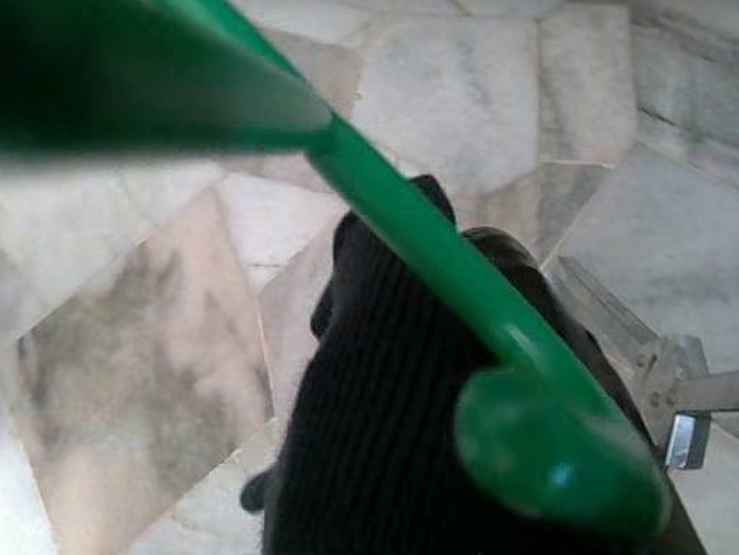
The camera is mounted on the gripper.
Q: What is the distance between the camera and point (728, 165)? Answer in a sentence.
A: It's about 77.7 cm away.
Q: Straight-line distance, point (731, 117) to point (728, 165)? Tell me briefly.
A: Straight line: 8.0 cm.
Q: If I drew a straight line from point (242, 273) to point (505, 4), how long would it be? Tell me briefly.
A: About 58.4 cm.
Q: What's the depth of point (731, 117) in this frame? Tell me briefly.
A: Approximately 80.4 cm.
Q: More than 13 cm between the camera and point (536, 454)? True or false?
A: false
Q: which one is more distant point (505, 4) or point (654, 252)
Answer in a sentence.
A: Point (505, 4) is the farther one.
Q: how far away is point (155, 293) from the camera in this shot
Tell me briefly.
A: Approximately 76.5 cm.
